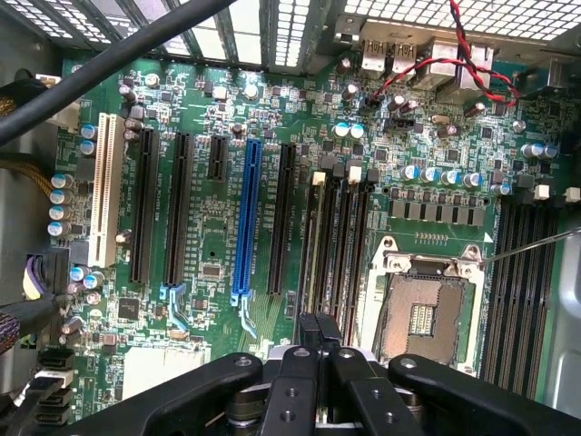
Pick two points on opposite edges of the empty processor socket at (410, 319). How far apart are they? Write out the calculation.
Real size ≈ 5.1 cm
Endpoints: (380, 317), (458, 324)
Apparent size = √((458 − 380)² + (324 − 317)²) = 78 px
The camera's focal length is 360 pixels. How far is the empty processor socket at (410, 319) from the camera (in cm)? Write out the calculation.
Depth = focal length × real size ÷ apparent size = 360 × 5.1 ÷ 78 = 23.5 cm
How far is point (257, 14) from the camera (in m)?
0.155
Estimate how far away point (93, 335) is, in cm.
21.5
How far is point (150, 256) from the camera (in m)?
0.215
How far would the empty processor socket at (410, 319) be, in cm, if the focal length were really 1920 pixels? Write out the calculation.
Depth = focal length × real size ÷ apparent size = 1920 × 5.1 ÷ 78 = 125.5 cm
